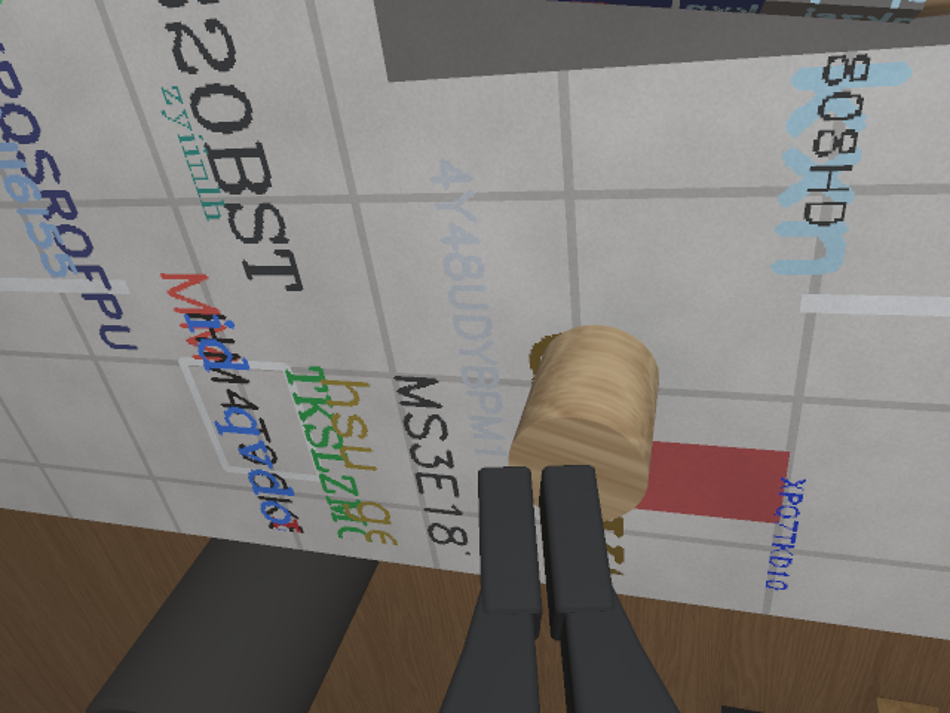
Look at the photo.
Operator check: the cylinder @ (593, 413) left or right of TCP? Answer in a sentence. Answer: In this image, the cylinder @ (593, 413) sits on the gripper's right.
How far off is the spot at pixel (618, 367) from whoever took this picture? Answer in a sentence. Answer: The distance between the lens and the spot at pixel (618, 367) is 14.8 cm.
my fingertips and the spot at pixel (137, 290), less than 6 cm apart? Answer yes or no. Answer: No
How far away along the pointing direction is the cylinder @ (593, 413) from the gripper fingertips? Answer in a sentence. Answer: Counting only the direction the gripper points, the cylinder @ (593, 413) is ahead of the jaw tips by 1.6 cm.
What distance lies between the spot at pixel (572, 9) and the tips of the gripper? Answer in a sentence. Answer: The distance separating the spot at pixel (572, 9) from the fingertips is 8.2 cm.
